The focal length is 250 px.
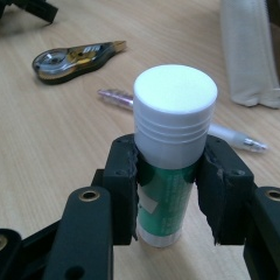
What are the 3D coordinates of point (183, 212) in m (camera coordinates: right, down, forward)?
(0.019, 0.032, 0.110)

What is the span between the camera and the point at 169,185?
8.8 centimetres

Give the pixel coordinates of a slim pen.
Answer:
(225, 135)

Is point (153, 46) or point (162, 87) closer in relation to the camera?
point (162, 87)

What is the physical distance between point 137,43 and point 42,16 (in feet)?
0.49

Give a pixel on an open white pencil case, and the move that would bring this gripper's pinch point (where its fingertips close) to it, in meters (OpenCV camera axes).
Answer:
(278, 53), offset (0.086, -0.068, 0.064)

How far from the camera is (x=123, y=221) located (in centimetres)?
7.6

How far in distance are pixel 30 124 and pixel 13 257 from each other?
189mm

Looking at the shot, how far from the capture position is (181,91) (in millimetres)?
74

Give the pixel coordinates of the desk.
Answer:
(45, 145)

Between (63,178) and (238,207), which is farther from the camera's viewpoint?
(63,178)

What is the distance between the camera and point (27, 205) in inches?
6.69

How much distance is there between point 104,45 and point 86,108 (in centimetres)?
9.1

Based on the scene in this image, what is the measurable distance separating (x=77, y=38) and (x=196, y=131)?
30.1cm

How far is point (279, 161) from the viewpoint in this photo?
0.550 ft

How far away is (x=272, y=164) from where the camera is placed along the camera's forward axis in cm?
16.6

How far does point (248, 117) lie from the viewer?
7.81 inches

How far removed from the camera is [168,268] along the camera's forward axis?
5.23 inches

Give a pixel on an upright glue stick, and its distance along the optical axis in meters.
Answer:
[168,145], 0.077 meters

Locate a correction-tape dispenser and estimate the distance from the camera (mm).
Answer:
(71, 57), 267 mm

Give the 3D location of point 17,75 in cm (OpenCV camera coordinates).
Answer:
(-13.5, -7.2, 28.5)

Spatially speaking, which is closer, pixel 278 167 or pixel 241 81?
pixel 278 167
